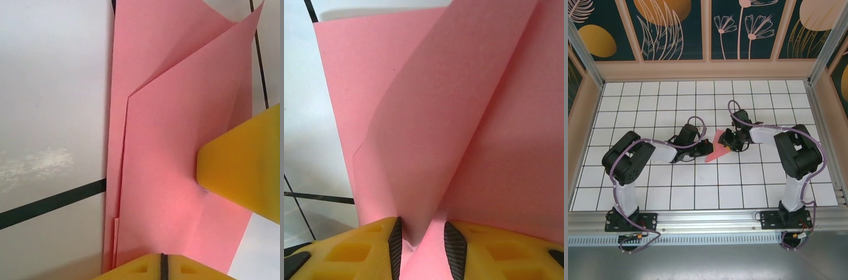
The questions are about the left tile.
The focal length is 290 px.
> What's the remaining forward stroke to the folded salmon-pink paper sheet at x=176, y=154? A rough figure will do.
4 centimeters
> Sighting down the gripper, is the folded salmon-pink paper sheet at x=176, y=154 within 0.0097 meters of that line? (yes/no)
no
